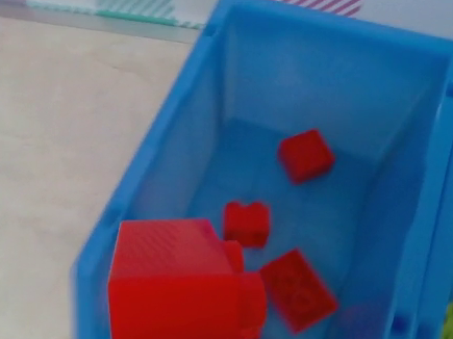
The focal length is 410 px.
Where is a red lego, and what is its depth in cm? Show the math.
Pixel: (297, 291)
Edge pixels: (276, 259), (318, 321)
Apparent size = √((318 − 276)² + (321 − 259)²) = 75 px
Physical size ≈ 4.8 cm
Depth = focal length × physical size ÷ apparent size = 410 × 4.8 ÷ 75 = 26.2 cm
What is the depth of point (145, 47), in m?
0.399
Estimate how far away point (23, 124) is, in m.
0.373
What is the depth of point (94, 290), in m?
0.204
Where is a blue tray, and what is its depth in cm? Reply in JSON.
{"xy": [274, 71], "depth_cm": 28.8}
